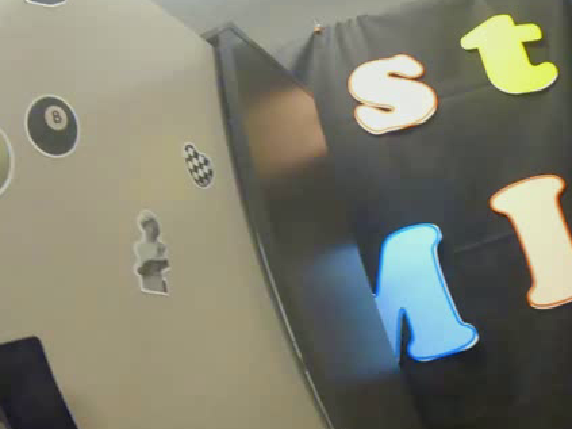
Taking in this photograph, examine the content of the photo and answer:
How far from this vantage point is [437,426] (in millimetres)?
770

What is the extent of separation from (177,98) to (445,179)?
2.217 ft

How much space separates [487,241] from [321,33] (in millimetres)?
762

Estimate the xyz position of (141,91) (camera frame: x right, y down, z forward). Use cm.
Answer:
(-13.0, -11.8, 33.8)

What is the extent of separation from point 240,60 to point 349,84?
1.911 feet

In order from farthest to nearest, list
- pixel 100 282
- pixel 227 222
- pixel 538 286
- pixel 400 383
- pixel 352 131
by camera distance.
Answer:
pixel 352 131 > pixel 538 286 > pixel 400 383 > pixel 227 222 > pixel 100 282

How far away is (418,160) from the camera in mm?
924

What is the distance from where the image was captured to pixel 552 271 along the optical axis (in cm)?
76.0

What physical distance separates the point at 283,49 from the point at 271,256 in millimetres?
866

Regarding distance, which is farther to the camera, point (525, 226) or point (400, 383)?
point (525, 226)

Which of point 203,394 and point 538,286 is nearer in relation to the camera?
point 203,394

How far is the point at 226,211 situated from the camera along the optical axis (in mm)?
404

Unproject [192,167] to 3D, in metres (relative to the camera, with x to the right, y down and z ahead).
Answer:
(-0.084, -0.049, 0.377)

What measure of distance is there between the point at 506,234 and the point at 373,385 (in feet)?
1.686

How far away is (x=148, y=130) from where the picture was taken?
33.5 centimetres

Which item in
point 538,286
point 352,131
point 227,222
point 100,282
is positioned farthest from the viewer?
point 352,131

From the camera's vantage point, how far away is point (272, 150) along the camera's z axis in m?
0.512

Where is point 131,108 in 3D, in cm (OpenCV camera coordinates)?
(-12.9, -9.7, 32.1)

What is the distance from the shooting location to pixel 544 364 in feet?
2.350

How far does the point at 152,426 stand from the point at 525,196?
86.1 centimetres

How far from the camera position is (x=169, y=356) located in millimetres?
270

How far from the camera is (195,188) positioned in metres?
0.370

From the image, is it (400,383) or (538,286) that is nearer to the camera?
(400,383)
